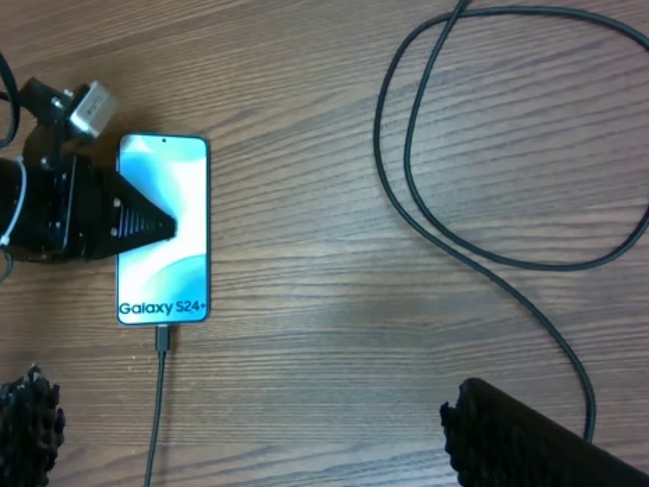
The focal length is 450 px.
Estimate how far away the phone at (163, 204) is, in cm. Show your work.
Physical size ≈ 15.6 cm
Edge pixels: (163, 136), (163, 323)
Size in pixels = 323 − 136 = 187 px
Distance = focal length × physical size / size in pixels = 450 × 15.6 / 187 = 37.5 cm
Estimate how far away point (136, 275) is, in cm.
36.6
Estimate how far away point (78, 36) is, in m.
0.436
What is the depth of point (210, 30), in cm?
40.1
